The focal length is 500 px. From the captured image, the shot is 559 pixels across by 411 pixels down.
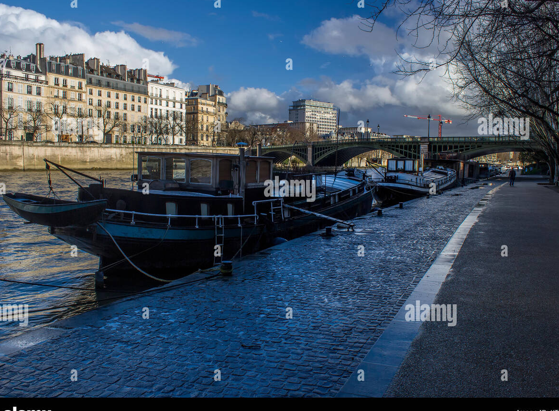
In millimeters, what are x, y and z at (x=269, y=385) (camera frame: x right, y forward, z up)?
(-87, 4324, -1568)

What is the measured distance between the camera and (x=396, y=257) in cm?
1047

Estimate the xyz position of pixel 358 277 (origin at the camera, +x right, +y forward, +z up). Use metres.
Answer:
(1.38, 8.60, -1.25)

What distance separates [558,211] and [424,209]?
5417 millimetres

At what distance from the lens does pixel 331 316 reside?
20.8ft

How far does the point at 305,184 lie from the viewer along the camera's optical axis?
19.5 metres

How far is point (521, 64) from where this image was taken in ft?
53.0

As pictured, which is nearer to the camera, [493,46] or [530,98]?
[493,46]

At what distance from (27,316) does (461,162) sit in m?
53.4

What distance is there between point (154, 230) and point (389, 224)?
7939mm

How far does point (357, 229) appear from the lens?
591 inches

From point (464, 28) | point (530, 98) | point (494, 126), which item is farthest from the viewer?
point (494, 126)

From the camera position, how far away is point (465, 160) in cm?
7117

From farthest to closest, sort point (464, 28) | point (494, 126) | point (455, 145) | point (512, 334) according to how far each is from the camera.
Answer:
point (455, 145)
point (494, 126)
point (464, 28)
point (512, 334)

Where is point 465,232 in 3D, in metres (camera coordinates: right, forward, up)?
(5.25, 13.90, -0.77)

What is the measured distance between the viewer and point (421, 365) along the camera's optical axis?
4542 millimetres

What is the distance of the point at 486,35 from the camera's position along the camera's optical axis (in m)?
11.0

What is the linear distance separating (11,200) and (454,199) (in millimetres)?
24594

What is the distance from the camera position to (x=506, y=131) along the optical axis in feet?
133

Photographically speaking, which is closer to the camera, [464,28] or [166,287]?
[166,287]

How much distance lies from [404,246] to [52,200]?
8222 millimetres

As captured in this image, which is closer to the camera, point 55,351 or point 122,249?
point 55,351

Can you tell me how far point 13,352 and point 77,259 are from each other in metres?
12.2
